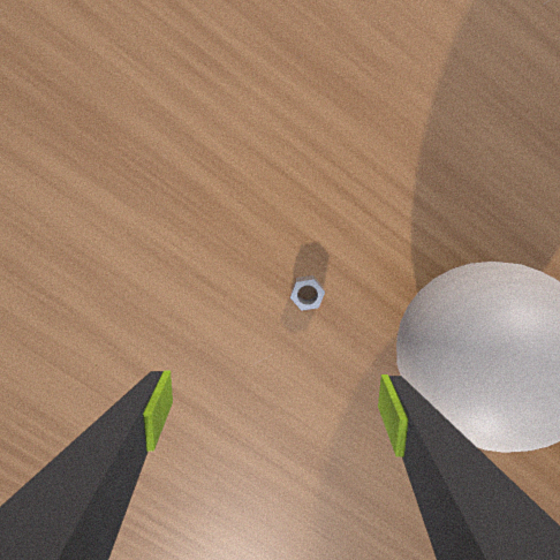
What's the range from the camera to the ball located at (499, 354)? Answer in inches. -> 5.2 in
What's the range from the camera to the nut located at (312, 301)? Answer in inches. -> 7.5 in
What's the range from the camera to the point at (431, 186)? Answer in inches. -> 7.1 in
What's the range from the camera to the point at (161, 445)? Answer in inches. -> 8.6 in
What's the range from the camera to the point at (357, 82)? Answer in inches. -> 6.7 in
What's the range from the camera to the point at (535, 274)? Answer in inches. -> 5.8 in
